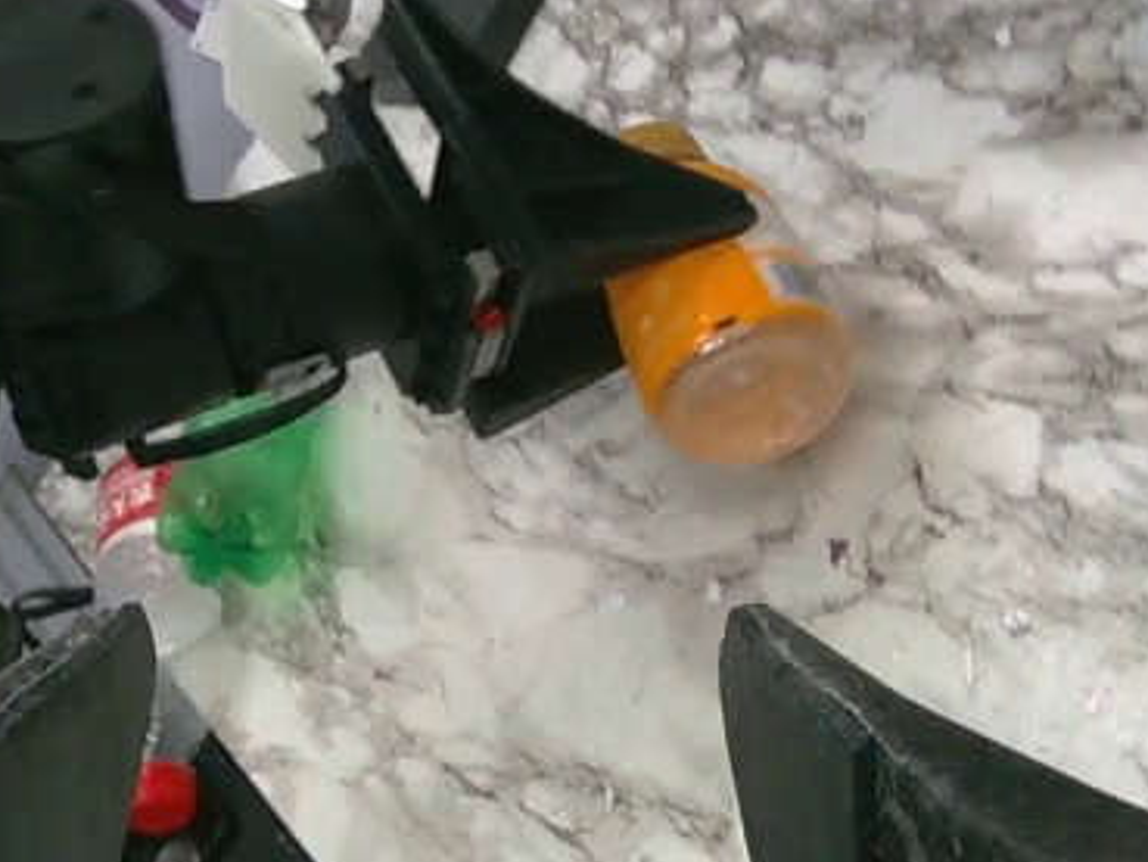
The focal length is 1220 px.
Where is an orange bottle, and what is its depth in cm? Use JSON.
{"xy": [735, 337], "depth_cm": 33.6}
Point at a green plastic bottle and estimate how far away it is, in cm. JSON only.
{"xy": [238, 518], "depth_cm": 53.1}
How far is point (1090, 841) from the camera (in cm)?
7.5
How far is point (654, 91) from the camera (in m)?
0.54
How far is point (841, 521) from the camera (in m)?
0.40
